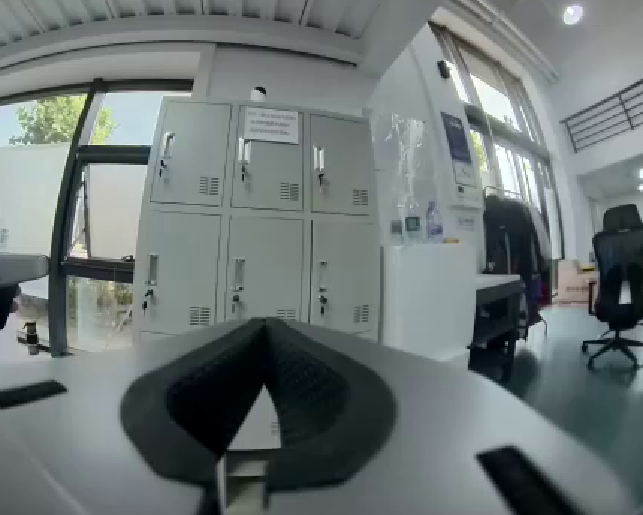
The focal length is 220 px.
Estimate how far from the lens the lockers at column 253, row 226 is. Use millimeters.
733 mm.
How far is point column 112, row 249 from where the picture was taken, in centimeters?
112.8 cm.
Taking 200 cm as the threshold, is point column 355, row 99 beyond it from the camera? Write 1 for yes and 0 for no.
0
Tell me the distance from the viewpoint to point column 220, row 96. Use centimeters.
107.5 cm.
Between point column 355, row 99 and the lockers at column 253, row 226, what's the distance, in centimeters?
134.2 cm.
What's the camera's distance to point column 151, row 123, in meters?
1.160 m.
